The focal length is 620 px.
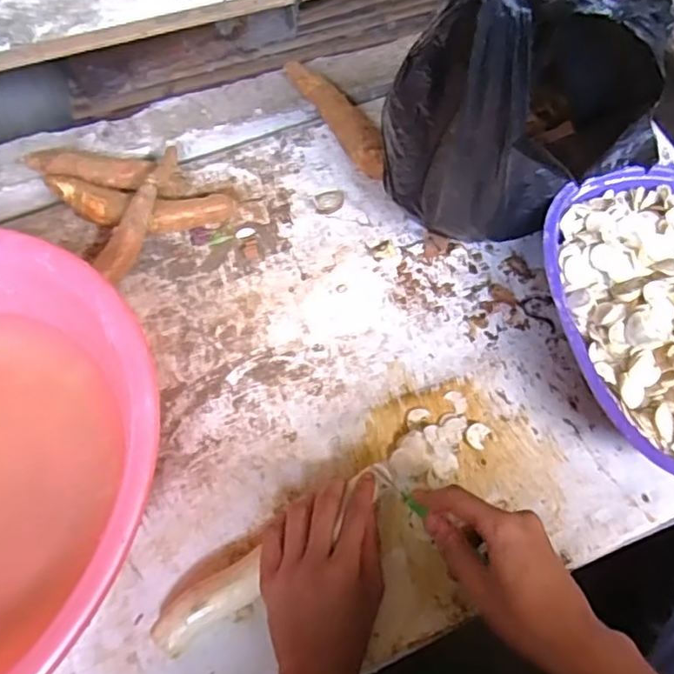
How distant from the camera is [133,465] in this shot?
1.503ft

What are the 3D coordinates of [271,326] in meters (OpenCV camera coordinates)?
(-0.063, -0.011, 0.622)

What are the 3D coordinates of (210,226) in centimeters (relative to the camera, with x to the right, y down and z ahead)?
(-13.7, -12.1, 68.5)

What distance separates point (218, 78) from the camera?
1.566m

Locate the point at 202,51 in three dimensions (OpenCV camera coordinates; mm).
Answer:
(-333, -711, 1536)

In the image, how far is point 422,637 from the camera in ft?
1.613

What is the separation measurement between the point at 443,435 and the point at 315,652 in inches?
7.72

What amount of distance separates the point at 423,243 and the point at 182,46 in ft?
3.857

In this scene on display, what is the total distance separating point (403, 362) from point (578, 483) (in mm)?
188

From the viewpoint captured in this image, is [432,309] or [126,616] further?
[432,309]

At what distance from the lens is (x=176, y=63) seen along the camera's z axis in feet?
5.067

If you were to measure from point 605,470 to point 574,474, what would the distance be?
0.028 meters

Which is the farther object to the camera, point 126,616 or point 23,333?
point 23,333

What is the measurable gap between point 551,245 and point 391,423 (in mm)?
217

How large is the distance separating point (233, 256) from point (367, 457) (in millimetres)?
261

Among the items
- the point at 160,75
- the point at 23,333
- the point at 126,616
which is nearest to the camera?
the point at 126,616

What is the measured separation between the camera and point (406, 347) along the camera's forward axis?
23.40 inches

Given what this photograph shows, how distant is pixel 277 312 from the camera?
628 mm

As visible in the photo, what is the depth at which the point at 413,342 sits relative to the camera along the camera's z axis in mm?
596

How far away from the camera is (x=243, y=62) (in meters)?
1.562

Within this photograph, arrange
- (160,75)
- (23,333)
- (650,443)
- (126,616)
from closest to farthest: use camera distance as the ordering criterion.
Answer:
(650,443) → (126,616) → (23,333) → (160,75)

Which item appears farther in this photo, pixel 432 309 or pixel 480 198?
pixel 432 309

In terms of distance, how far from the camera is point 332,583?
1.482 ft
